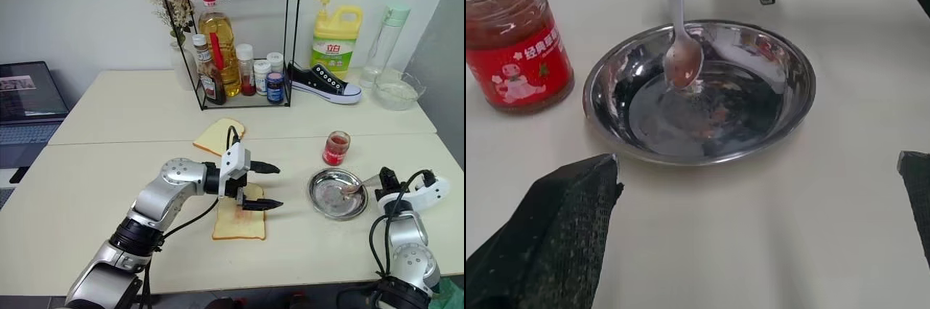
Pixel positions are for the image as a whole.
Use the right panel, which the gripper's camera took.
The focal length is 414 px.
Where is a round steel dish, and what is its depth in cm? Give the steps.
Pixel: (788, 117)
Edges: (584, 109), (814, 77)
Apparent size = sqrt((814 - 584)^2 + (109 - 77)^2) = 232 px
True size ≈ 13.7 cm
Distance from the camera = focal length * true size / apparent size = 414 * 13.7 / 232 = 24.4 cm
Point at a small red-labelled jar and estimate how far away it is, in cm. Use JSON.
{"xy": [504, 37], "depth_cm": 23.4}
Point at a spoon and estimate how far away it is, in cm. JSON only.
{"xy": [680, 43], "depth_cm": 28.8}
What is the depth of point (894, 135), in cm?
24.4
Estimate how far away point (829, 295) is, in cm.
17.8
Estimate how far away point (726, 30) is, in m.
0.286
